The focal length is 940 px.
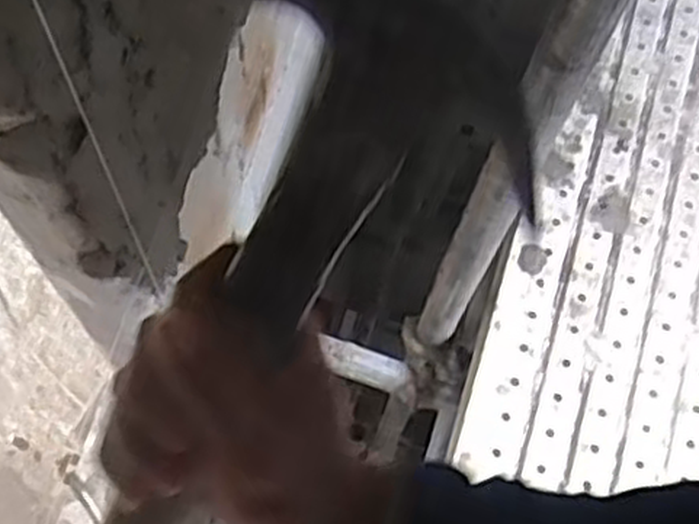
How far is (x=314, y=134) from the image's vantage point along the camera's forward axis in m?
0.28

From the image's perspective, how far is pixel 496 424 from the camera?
1.23 m

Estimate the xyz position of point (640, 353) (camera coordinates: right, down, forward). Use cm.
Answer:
(38.7, 12.2, 129.4)

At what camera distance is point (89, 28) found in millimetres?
741

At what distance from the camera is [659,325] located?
130.7cm

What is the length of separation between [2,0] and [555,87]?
419 millimetres

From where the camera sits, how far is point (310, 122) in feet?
0.93

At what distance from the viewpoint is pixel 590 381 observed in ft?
4.16

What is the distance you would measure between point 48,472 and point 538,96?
207.2cm

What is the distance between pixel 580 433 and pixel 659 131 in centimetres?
48.0

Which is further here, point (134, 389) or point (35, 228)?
point (35, 228)

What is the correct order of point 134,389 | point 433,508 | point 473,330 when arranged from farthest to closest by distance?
point 473,330
point 433,508
point 134,389

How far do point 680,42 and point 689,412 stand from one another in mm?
585

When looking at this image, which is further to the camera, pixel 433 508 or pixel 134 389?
pixel 433 508

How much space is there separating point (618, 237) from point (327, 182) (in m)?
1.12

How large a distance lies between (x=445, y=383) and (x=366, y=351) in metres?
0.12

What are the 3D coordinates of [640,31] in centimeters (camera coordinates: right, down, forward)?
(45.1, -36.1, 149.4)

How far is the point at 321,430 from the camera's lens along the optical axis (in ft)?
1.11

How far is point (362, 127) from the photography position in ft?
0.93

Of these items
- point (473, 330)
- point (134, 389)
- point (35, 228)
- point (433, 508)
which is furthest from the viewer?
point (473, 330)

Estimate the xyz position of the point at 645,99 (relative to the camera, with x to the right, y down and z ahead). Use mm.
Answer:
(443, -245, 1442)

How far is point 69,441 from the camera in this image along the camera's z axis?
2.51 meters
